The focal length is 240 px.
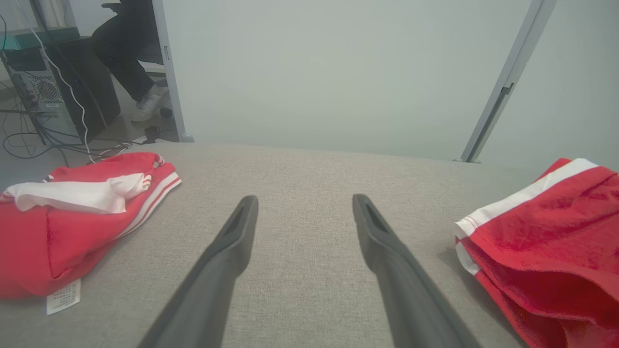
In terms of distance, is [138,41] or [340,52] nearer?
[340,52]

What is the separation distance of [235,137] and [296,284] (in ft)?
2.233

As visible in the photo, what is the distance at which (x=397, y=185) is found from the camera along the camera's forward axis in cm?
39.7

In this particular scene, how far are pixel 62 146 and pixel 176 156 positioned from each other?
1.265m

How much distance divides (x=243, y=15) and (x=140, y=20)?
43.92 inches

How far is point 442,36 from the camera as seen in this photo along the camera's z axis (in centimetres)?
63.9

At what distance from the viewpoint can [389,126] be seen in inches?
31.14

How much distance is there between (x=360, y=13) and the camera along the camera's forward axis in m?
0.612

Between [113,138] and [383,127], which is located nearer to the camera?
[383,127]

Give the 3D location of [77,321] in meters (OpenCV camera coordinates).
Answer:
(-0.202, 0.118, 0.196)

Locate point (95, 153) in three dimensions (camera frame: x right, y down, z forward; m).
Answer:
(-1.083, -0.167, 1.165)

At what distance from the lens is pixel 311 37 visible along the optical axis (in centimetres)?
64.5

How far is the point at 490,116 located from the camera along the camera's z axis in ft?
2.525

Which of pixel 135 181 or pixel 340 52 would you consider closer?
pixel 135 181

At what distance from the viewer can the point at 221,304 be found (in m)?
0.067

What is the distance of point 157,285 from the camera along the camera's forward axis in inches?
8.89

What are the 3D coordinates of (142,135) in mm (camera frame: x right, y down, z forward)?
(-1017, -312, 1427)

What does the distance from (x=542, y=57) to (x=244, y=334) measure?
101.1cm

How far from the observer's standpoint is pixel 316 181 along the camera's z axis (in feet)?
1.272

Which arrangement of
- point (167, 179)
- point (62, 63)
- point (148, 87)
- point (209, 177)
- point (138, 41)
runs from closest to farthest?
point (167, 179)
point (209, 177)
point (62, 63)
point (138, 41)
point (148, 87)

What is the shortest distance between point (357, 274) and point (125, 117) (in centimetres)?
197.6

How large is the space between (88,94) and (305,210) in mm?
1592

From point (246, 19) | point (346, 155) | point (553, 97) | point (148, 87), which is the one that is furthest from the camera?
point (148, 87)
